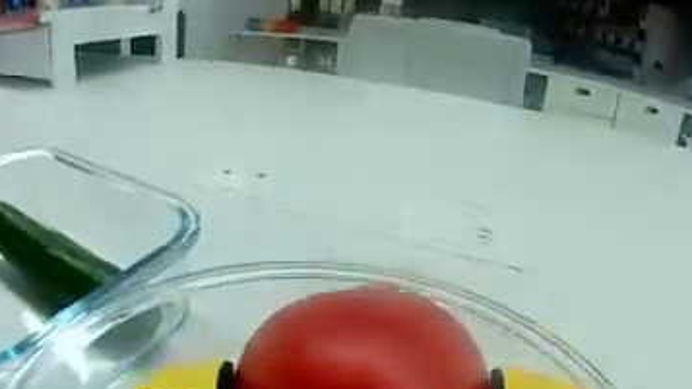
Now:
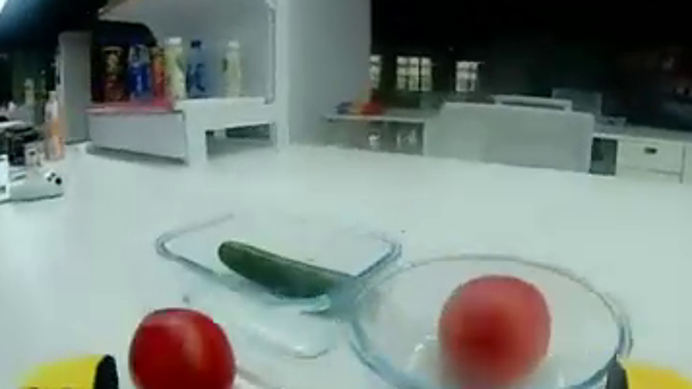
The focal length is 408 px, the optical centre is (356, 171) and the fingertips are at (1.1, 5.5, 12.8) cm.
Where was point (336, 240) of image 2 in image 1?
[124, 205]
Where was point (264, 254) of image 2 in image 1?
[26, 225]
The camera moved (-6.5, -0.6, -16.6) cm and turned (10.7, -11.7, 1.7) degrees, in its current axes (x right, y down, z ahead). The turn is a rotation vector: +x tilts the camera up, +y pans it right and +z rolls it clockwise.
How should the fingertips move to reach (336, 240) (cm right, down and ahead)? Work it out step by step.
Match in image 1: (124, 205)
Lens distortion: too large to triangulate
Estimated depth ≈ 38.3 cm
Right of the camera ≈ -2.0 cm
Down from the camera ≈ 6.6 cm
From the fingertips = (right, down, depth) - fingertips = (-2.0, 6.6, 38.3) - (1.1, 5.5, 12.8) = (-3.1, 1.1, 25.5) cm
Would closing now pinch that exact spot? no
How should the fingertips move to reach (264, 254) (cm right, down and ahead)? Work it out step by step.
Match in image 1: (26, 225)
Lens distortion: too large to triangulate
Estimated depth ≈ 37.1 cm
Right of the camera ≈ -8.7 cm
Down from the camera ≈ 7.9 cm
From the fingertips = (right, down, depth) - fingertips = (-8.7, 7.9, 37.1) - (1.1, 5.5, 12.8) = (-9.8, 2.4, 24.3) cm
Would closing now pinch that exact spot? no
